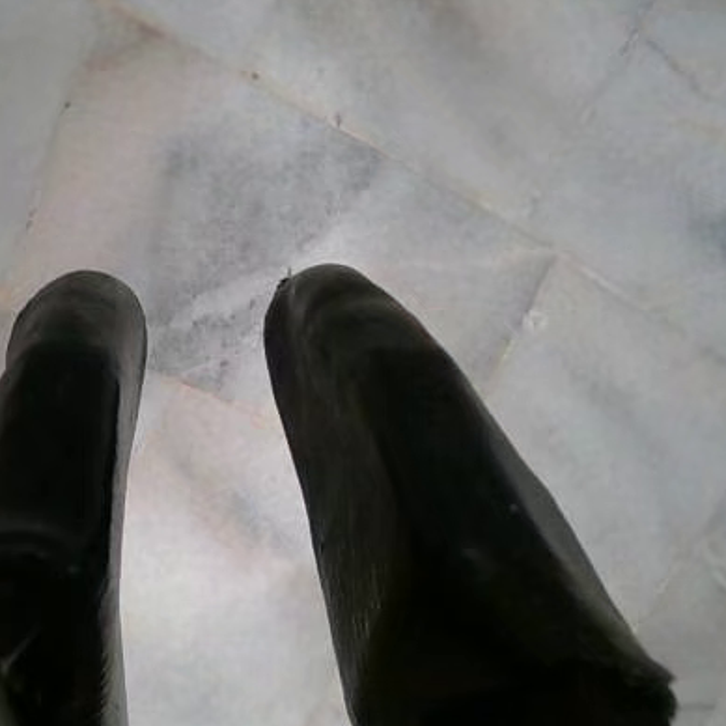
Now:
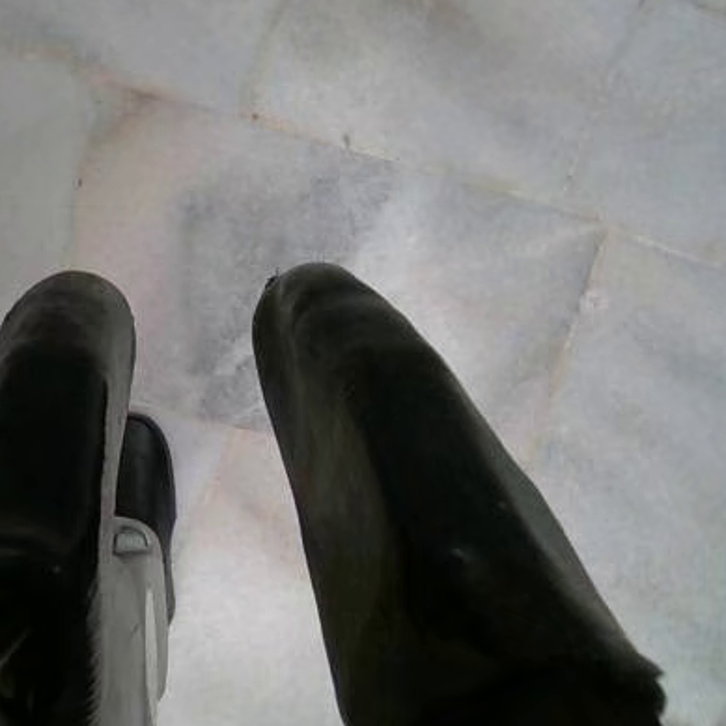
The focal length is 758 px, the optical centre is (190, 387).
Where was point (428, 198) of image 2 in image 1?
[404, 192]
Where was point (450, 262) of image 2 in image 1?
[414, 258]
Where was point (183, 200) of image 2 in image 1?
[169, 145]
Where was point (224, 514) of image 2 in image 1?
[156, 468]
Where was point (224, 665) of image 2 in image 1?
[130, 619]
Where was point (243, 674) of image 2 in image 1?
[147, 630]
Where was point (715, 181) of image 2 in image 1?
[656, 230]
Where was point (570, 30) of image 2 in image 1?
[559, 61]
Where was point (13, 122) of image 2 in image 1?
[7, 26]
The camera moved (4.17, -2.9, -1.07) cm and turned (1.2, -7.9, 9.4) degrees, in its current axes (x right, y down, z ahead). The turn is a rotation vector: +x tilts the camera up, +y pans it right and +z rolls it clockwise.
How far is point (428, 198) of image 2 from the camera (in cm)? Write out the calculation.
Match in image 1: (404, 192)
Lens distortion: small
With the camera's turn undone = (404, 192) rotated by (-1.2, 7.9, -9.4) degrees = (484, 158)
Shift in x = 484 - 428 = 56 px
Pixels from centre = 484 - 190 = 294 px
Depth = (focal length × move right - pixels from centre × move ahead) / shift = (758 × 4.17 - 294 × (-1.07)) / 56 = (3160.86 - (-314.58)) / 56 = 3475.44 / 56 = 62.1 cm
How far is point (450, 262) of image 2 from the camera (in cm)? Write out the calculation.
Match in image 1: (414, 258)
Lens distortion: small
With the camera's turn undone = (414, 258) rotated by (-1.2, 7.9, -9.4) degrees = (507, 223)
Shift in x = 507 - 450 = 57 px
Pixels from centre = 507 - 190 = 317 px
Depth = (focal length × move right - pixels from centre × move ahead) / shift = (758 × 4.17 - 317 × (-1.07)) / 57 = (3160.86 - (-339.19)) / 57 = 3500.05 / 57 = 61.4 cm
